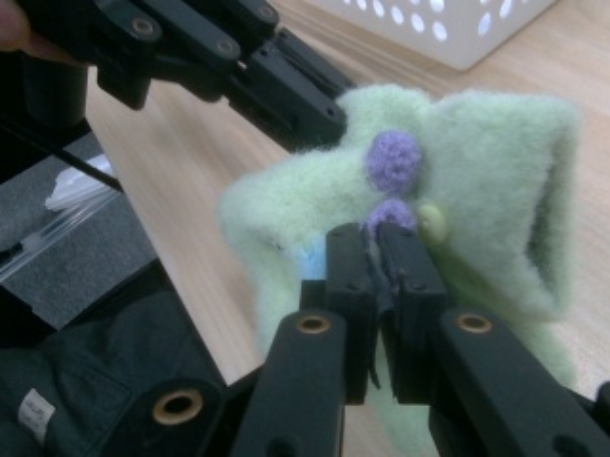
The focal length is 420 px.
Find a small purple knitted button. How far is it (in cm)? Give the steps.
Position in the image: (393, 157)
Opposite edges: (381, 189), (405, 133)
Apparent size = √((405 − 381)² + (189 − 133)²) = 61 px
Real size ≈ 1.5 cm
Depth = focal length × real size ÷ apparent size = 420 × 1.5 ÷ 61 = 10.3 cm
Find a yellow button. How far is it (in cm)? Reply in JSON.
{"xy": [435, 231], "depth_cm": 9.4}
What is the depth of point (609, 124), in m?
0.17
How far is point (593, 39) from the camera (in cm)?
20.0
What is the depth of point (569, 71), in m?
0.19
